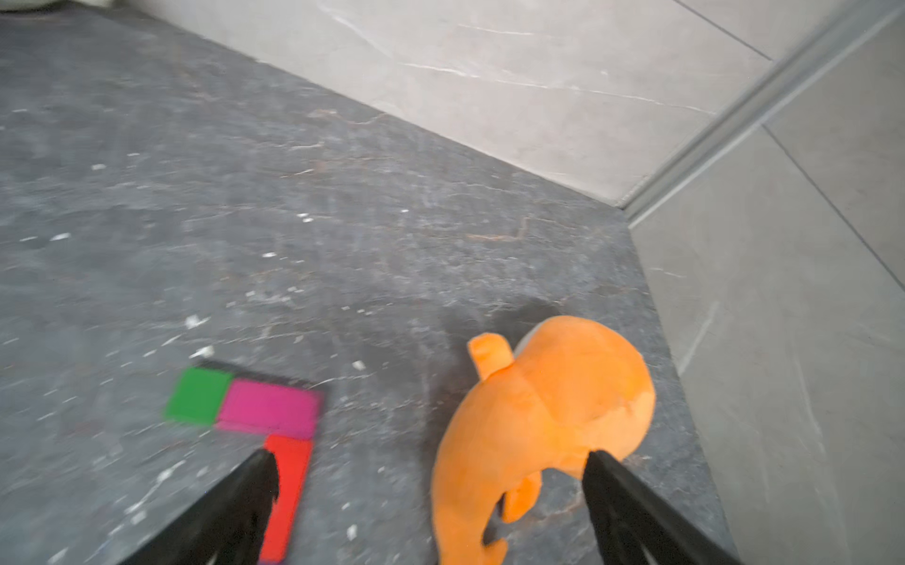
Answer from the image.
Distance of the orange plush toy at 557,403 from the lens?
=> about 0.223 m
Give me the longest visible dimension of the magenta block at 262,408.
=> about 0.061 m
